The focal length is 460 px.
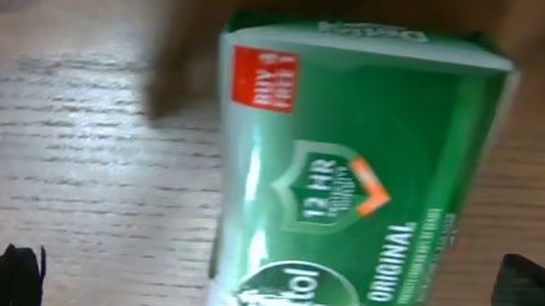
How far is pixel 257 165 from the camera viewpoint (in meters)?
0.092

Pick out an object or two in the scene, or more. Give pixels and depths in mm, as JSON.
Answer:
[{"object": "soap box", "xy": [355, 193], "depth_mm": 93}]

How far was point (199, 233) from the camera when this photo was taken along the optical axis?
139 millimetres

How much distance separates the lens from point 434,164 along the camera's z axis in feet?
0.292

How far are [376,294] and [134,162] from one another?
7.1 centimetres

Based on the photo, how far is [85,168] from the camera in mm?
129

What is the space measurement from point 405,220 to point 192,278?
0.080 metres

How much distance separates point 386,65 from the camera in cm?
8.2

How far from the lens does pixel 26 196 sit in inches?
5.33

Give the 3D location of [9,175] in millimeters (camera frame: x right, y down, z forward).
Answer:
(-76, 6, 132)

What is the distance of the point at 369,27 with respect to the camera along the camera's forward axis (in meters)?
0.090

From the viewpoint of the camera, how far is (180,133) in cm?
12.1

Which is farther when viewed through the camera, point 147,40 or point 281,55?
point 147,40

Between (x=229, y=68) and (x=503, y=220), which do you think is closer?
(x=229, y=68)

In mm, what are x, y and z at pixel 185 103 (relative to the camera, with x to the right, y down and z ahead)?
(-22, -13, 117)

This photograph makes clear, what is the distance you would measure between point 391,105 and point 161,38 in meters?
0.057

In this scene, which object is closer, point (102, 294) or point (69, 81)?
point (69, 81)
